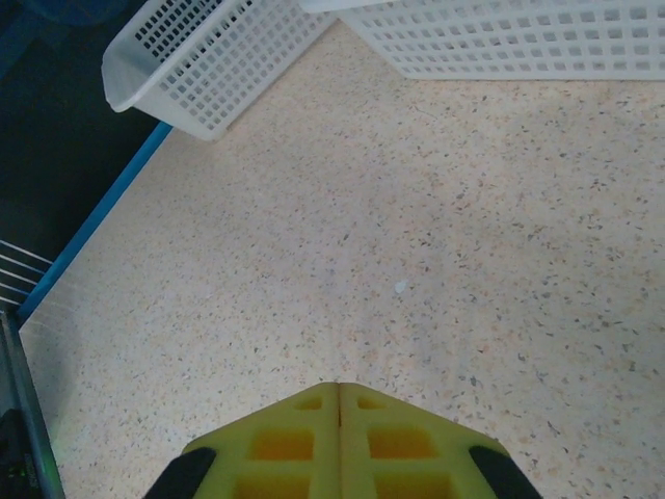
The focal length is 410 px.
Question: Find the distance between the table @ (436,239) and the camera. Measure in millimeters. No need to be exact.
Answer: 258 millimeters

Question: What depth would a depth sensor at the camera report for the surface at (337,452) (millimeters)? No need to be exact.
Answer: 63 millimeters

Question: Depth of the surface at (178,316) from the viewer (millimeters)? No need to be exact.
Answer: 361 millimeters

Question: From the viewpoint of this shot, is the surface at (320,157) under 560 millimeters away?
Answer: Yes

